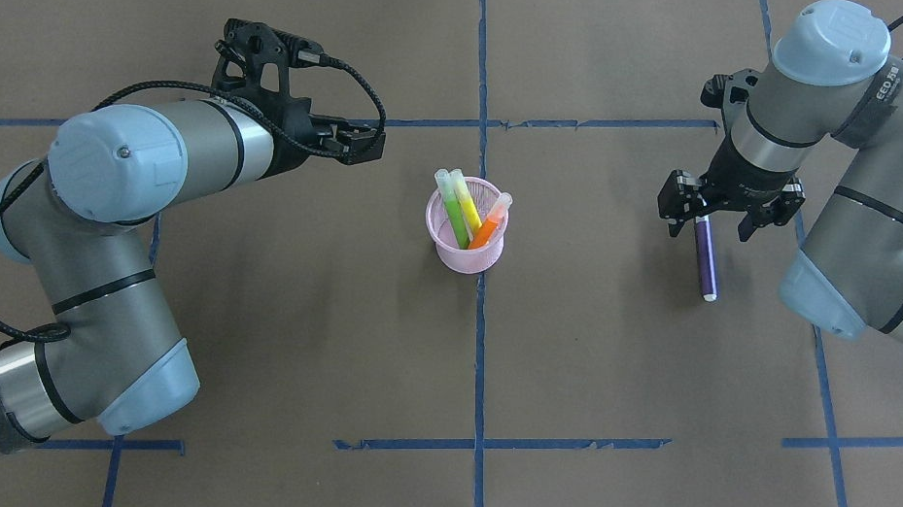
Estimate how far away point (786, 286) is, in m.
0.569
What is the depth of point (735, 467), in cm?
75.1
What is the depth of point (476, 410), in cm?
76.9
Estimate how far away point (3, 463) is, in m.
0.741
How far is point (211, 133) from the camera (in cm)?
50.6
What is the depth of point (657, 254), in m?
0.835
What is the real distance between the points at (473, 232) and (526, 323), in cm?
12.8
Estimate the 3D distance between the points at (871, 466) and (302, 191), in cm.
73.7
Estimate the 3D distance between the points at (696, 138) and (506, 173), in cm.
25.5
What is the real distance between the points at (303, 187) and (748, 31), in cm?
64.3
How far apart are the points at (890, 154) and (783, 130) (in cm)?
8.6
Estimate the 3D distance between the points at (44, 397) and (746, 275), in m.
0.717
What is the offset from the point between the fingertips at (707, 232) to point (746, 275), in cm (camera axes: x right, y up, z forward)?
5.3, -5.3, 1.5
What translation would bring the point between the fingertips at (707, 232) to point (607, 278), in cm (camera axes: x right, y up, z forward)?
-11.7, -5.6, 1.2
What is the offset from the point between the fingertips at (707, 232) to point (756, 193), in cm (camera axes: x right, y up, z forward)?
0.8, 4.4, -13.5
